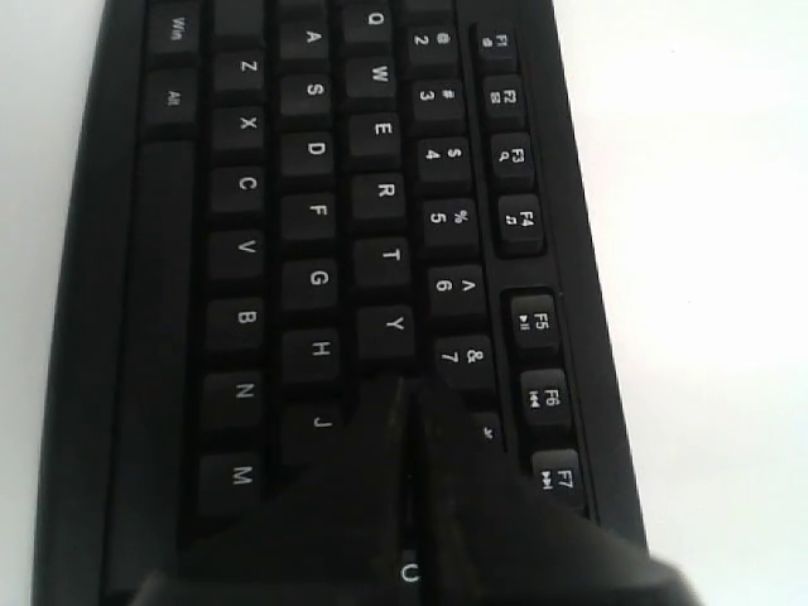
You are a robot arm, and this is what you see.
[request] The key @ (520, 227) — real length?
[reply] 1.6 centimeters
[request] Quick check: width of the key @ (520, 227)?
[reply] 1.1 centimeters
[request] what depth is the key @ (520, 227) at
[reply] 16.4 centimeters
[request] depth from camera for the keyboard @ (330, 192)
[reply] 17.0 centimeters
